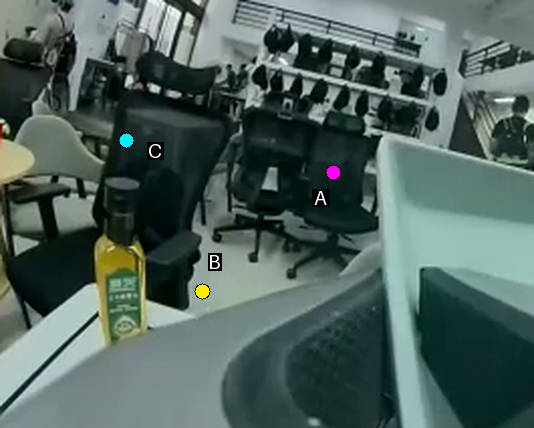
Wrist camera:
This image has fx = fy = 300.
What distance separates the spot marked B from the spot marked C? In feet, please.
About 3.0 feet
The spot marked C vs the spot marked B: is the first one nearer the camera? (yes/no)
Yes
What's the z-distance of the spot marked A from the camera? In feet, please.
About 7.2 feet
